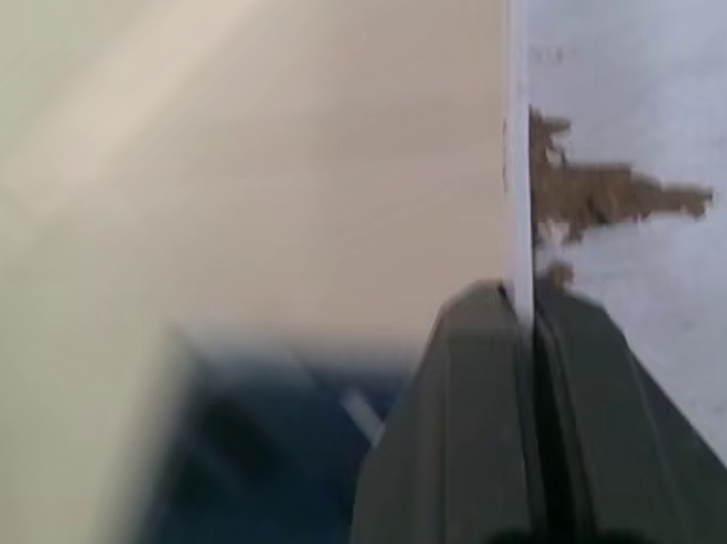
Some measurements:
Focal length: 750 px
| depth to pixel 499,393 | 2.7 in |
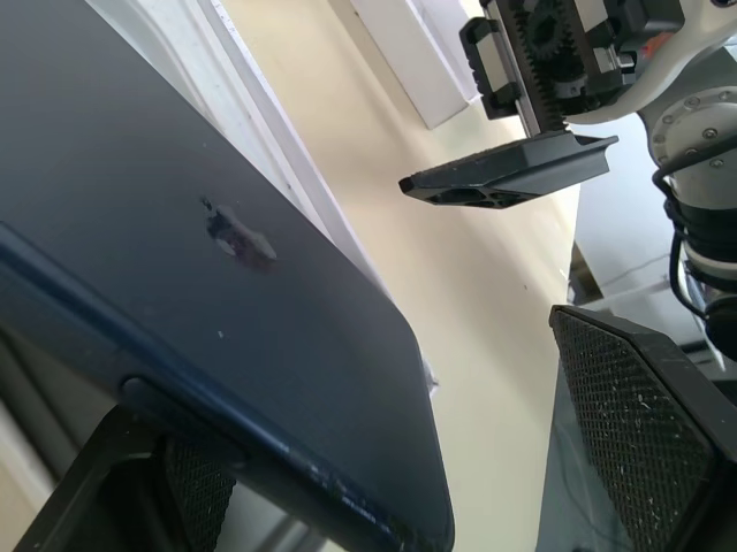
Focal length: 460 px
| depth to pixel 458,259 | 9.1 in |
